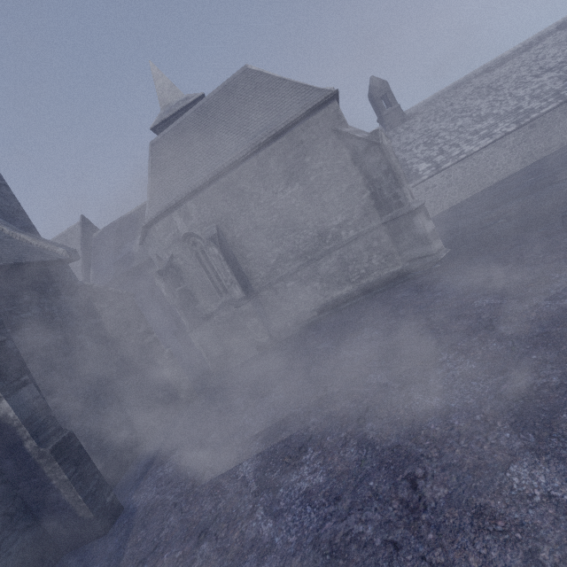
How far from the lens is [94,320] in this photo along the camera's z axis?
33.4 ft

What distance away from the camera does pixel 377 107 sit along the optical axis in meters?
26.1

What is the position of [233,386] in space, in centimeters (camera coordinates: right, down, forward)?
(-185, 381, 1046)

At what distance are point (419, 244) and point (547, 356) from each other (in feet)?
22.2

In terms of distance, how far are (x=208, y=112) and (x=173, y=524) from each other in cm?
1604

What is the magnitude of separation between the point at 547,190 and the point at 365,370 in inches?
520

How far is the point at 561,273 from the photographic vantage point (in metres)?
6.37

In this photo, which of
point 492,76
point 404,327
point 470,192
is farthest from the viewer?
point 492,76

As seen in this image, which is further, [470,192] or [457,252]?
[470,192]

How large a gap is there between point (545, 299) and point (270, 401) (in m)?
6.79

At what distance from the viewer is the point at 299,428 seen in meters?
6.11

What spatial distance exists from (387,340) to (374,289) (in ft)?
15.4

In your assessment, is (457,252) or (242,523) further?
(457,252)

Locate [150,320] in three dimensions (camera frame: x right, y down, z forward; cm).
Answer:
(-924, 255, 1966)

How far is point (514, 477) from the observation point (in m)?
3.21

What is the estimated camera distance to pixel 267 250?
12789 mm

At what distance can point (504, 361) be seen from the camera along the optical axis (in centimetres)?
487

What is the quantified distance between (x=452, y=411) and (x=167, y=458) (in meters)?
7.44

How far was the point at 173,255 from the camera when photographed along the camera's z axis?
13758 millimetres

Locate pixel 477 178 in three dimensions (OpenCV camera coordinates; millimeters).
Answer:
(14584, -7910, 21359)

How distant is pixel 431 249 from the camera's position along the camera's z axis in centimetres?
1041

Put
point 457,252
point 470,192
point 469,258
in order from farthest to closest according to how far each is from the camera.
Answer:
point 470,192 > point 457,252 > point 469,258

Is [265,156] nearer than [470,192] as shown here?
Yes
